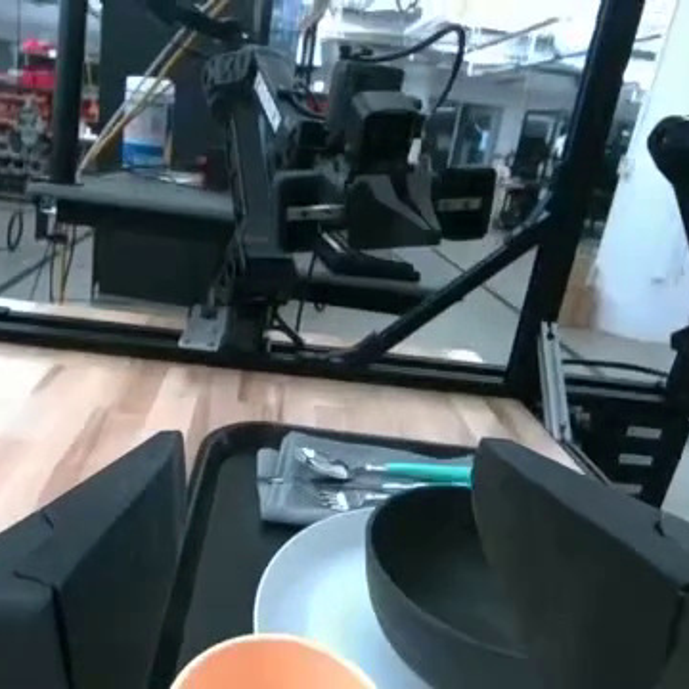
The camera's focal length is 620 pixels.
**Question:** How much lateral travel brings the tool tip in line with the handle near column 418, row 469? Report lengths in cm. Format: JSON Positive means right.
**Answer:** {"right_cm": 11.0}

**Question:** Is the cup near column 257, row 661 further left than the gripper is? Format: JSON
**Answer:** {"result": true}

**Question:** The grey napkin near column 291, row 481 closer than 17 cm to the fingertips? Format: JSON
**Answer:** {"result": false}

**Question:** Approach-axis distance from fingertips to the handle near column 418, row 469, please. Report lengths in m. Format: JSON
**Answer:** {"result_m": 0.360}

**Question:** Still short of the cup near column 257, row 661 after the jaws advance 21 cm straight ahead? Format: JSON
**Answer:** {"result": false}

